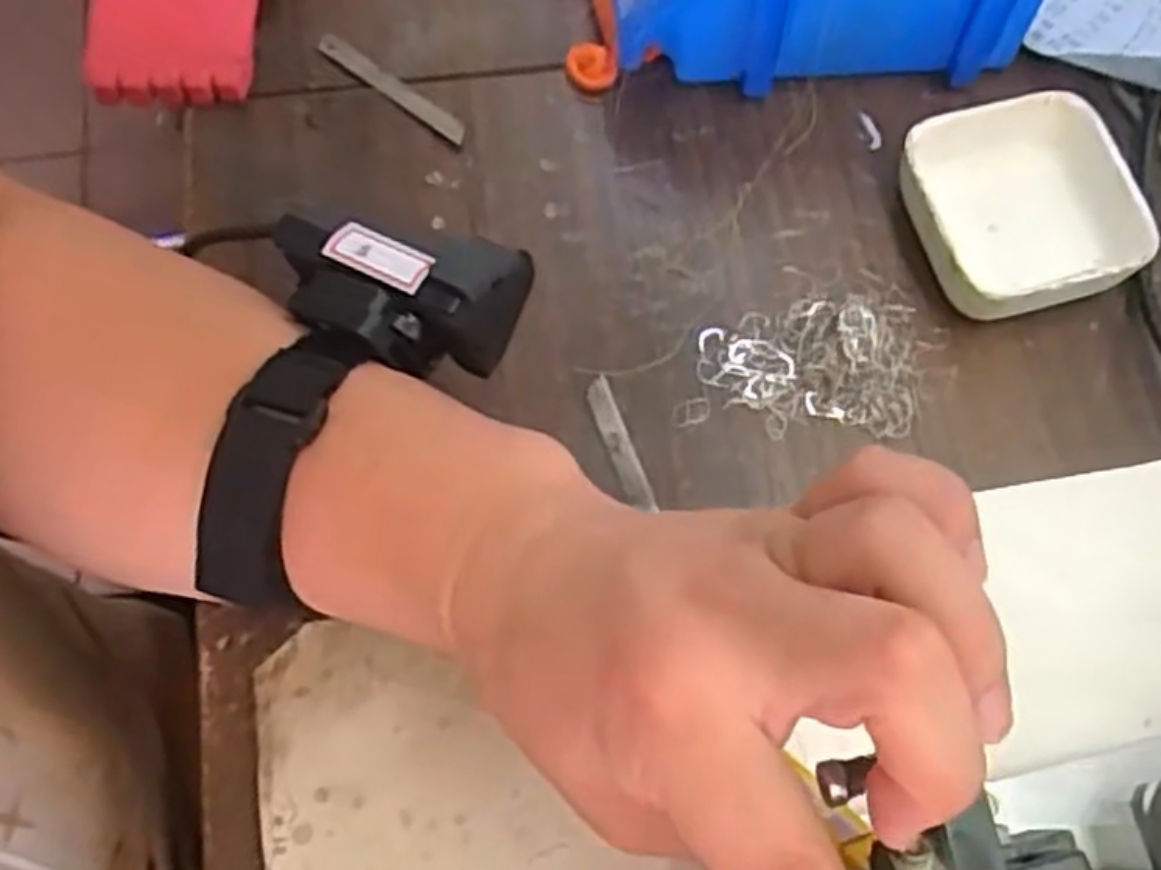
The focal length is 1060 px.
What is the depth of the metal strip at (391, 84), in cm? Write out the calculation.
Opposite edges: (319, 38), (466, 141)
Physical size ≈ 7.4 cm
Size in the image = √((466 − 319)² + (141 − 38)²) = 179 px
Distance from the camera = focal length × physical size ÷ size in the image = 1060 × 7.4 ÷ 179 = 43.8 cm
